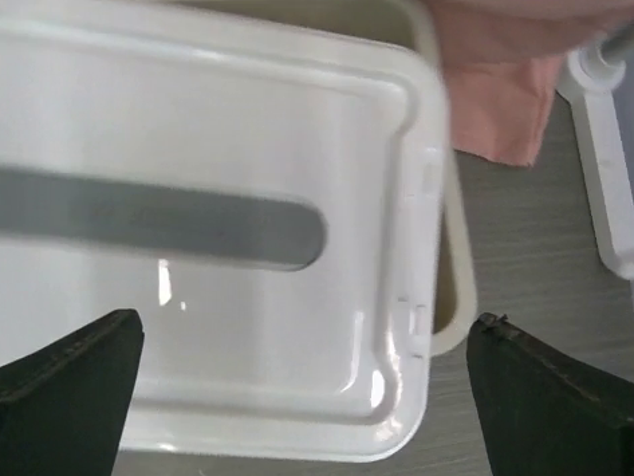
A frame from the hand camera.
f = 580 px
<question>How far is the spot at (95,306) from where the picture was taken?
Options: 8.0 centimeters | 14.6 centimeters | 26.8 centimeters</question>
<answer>26.8 centimeters</answer>
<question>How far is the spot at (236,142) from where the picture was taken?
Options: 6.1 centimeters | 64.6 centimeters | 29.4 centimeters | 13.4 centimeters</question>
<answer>29.4 centimeters</answer>
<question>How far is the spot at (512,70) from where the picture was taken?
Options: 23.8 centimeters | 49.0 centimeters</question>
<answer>49.0 centimeters</answer>
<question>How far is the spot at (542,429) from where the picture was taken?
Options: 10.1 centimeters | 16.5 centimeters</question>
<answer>10.1 centimeters</answer>
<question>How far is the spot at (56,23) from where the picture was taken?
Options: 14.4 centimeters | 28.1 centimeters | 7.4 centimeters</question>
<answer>28.1 centimeters</answer>
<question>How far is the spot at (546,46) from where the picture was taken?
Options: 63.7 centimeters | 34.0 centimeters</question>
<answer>34.0 centimeters</answer>
